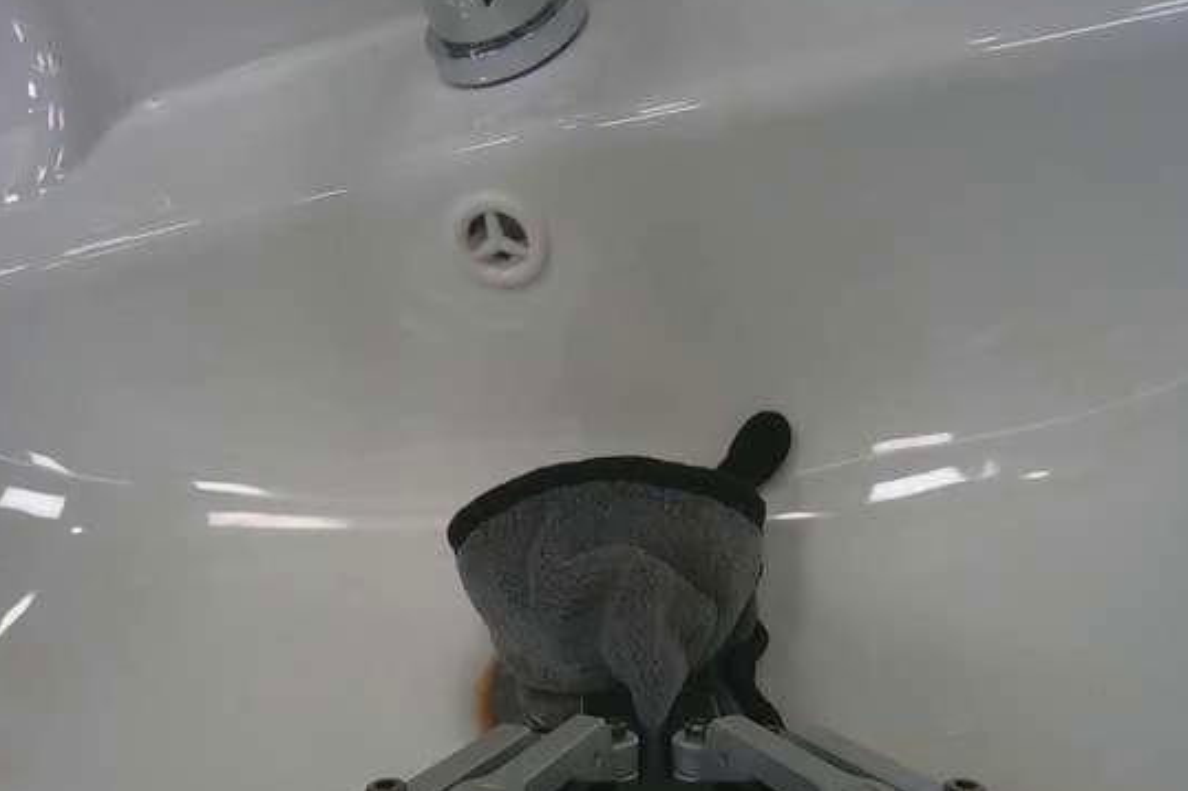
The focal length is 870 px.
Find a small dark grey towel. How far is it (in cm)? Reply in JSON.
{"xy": [623, 568], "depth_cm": 17.4}
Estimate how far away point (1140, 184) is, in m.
0.197
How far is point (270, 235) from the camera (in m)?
0.265
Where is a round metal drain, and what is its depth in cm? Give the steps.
Position in the image: (502, 241)
Edge pixels: (463, 206), (533, 276)
Size in pixels = √((533 − 463)² + (276 − 206)²) = 99 px
Physical size ≈ 2.8 cm
Depth = focal length × physical size ÷ size in pixels = 870 × 2.8 ÷ 99 = 24.6 cm
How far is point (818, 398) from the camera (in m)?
0.255
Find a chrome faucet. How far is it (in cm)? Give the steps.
Position in the image: (495, 20)
Edge pixels: (429, 28), (579, 28)
Size in pixels = 579 − 429 = 150 px
Physical size ≈ 4.5 cm
Depth = focal length × physical size ÷ size in pixels = 870 × 4.5 ÷ 150 = 26.1 cm
